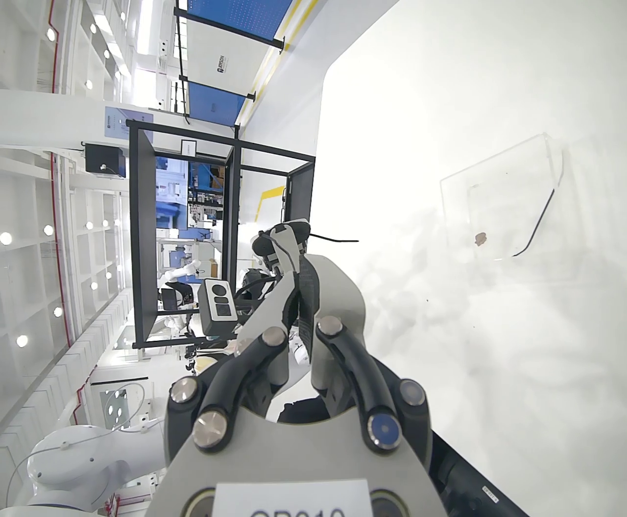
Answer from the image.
the thin dark curved strip at (542, 215) z-depth ... 0.197 m.
depth order point (518, 111) vs point (92, 327) - farther ... Point (92, 327).
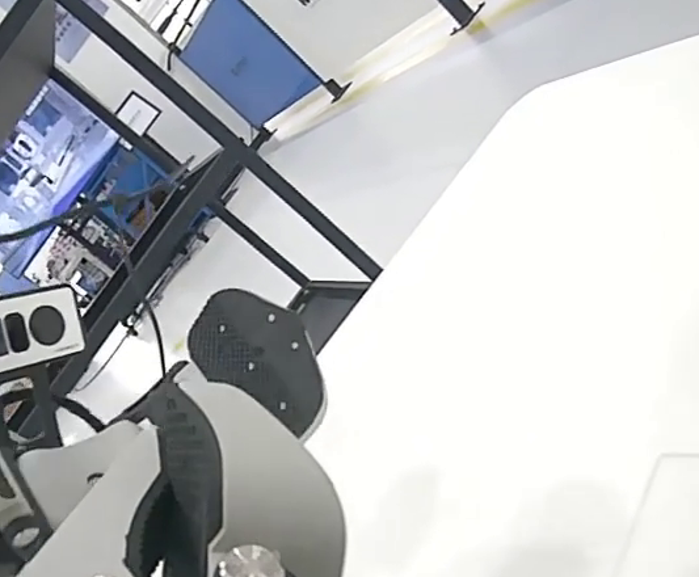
point (598, 266) z-depth ... 0.401 m.
depth order point (489, 13) vs point (636, 361) - farther ... Point (489, 13).
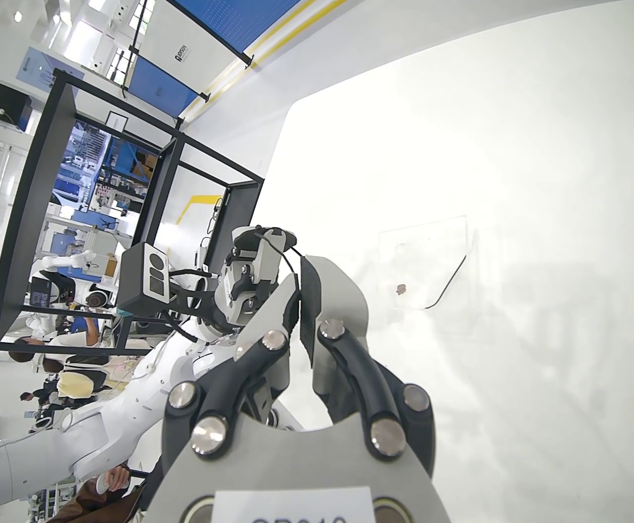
point (449, 393) z-depth ... 0.248 m.
depth order point (339, 245) vs point (486, 305) - farther ... Point (339, 245).
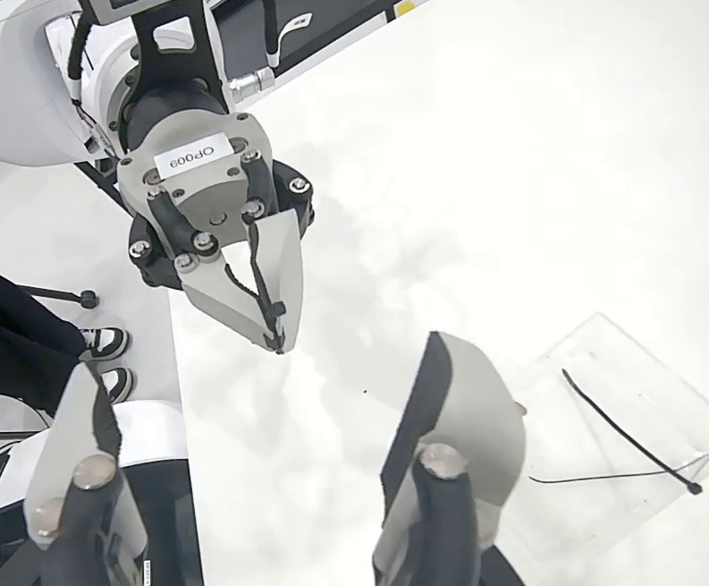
point (535, 566) z-depth ... 0.248 m.
depth order point (245, 341) vs point (687, 290) - farther ... Point (245, 341).
